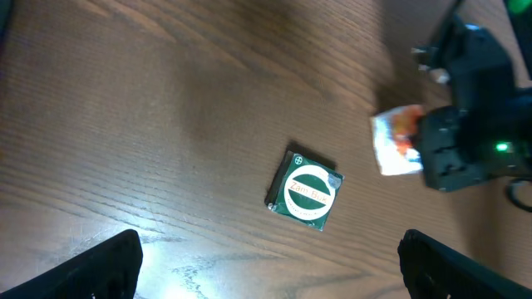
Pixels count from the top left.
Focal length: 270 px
1. Looking at the image, does the green square packet sit to the right of the end effector?
A: No
B: Yes
B
2. how far till the fingertips are even with the green square packet
A: 12 inches
B: 6 inches
B
